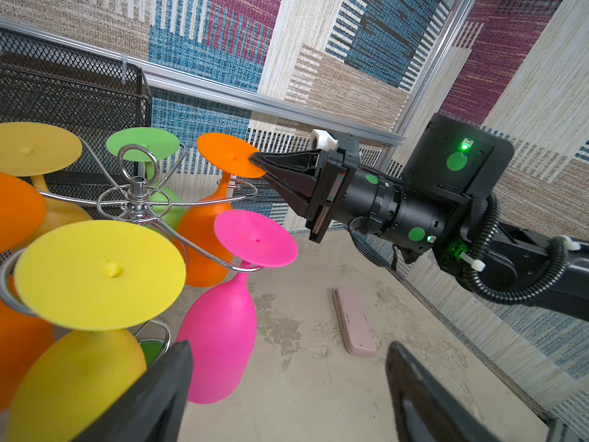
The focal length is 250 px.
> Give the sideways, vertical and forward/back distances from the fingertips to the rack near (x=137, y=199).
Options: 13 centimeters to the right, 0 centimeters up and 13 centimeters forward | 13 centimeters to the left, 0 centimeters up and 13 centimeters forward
13 centimeters to the left, 0 centimeters up and 13 centimeters forward
